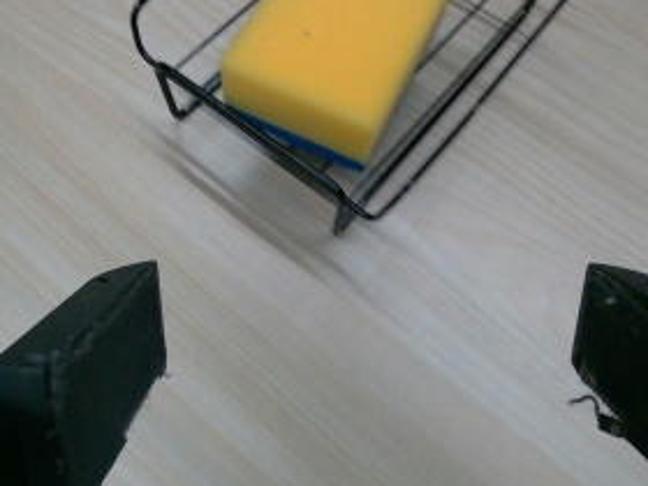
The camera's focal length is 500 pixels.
Query: is pixel (315, 35) more distant from the lens than the rack seen at (378, 190)
Yes or no?
Result: no
Query: Is pixel (607, 126) or pixel (40, 315) the nearer one?
Result: pixel (40, 315)
Query: Could you estimate how far pixel (512, 420) is from the camera? Round it. Write numbers in words.
Result: twenty-two centimetres
